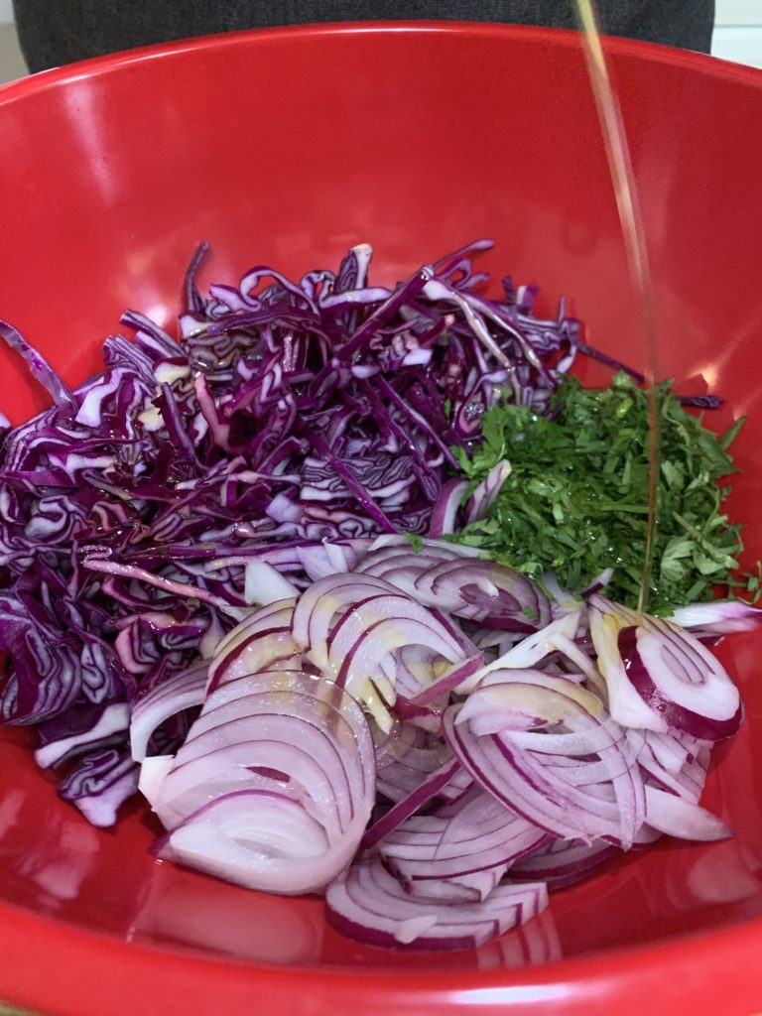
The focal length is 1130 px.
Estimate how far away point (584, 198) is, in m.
0.423
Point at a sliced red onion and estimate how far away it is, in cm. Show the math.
Location: (271, 785)
Edge pixels: (206, 870), (340, 689)
Apparent span = sqrt((340 - 206)**2 + (870 - 689)**2) = 225 px
True span ~ 6.1 cm
Distance = focal length * true span / apparent span = 1130 * 6.1 / 225 = 30.6 cm
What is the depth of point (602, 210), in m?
0.421
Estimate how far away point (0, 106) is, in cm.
39.1
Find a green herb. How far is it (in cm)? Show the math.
Location: (608, 495)
Edge pixels: (459, 449), (761, 574)
Apparent span = sqrt((761 - 459)**2 + (574 - 449)**2) = 327 px
True span ~ 11.2 cm
Distance = focal length * true span / apparent span = 1130 * 11.2 / 327 = 38.7 cm
